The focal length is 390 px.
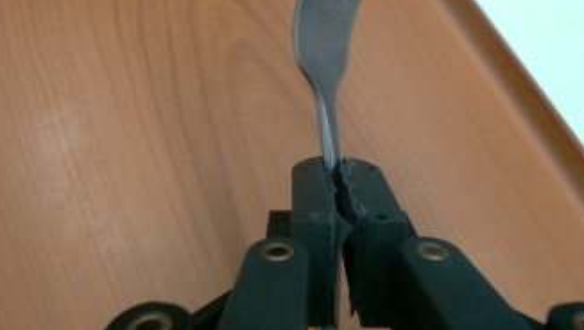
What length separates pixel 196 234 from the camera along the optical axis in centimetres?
15.2

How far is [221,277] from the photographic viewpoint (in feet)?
0.480

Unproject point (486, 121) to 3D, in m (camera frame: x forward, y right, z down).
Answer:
(0.185, 0.093, -0.021)

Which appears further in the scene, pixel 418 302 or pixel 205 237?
pixel 205 237

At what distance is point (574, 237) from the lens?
166 millimetres

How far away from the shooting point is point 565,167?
176mm

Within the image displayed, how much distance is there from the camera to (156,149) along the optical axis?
16.3cm

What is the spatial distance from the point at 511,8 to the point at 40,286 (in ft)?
0.882

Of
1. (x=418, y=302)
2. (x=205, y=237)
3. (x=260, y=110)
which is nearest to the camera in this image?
(x=418, y=302)

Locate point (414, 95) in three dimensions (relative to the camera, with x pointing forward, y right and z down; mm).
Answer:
(186, 59, -33)

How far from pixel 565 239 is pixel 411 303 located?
5.51 inches

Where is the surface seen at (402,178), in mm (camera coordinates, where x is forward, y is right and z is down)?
(168, 48, 6)

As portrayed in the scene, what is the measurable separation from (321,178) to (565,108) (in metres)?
0.174

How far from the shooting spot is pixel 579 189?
0.567 feet

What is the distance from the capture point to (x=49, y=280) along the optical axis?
0.465 feet

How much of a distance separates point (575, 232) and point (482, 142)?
5.5 centimetres

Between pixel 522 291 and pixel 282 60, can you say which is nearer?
pixel 522 291

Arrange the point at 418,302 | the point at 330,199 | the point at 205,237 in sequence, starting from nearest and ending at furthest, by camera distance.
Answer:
the point at 418,302 < the point at 330,199 < the point at 205,237

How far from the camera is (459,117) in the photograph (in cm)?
18.4

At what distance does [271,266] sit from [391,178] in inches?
4.40

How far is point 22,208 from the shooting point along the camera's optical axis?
15.0cm

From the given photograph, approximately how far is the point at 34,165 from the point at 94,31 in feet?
0.224

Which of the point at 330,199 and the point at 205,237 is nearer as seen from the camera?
the point at 330,199
